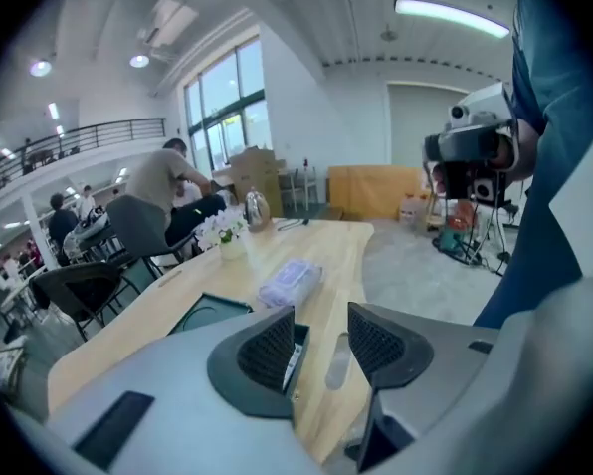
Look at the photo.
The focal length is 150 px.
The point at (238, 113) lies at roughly 2.99 m from the camera.
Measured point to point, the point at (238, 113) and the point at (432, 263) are 4.84 m apart.
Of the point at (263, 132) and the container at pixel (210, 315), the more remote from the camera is the point at (263, 132).
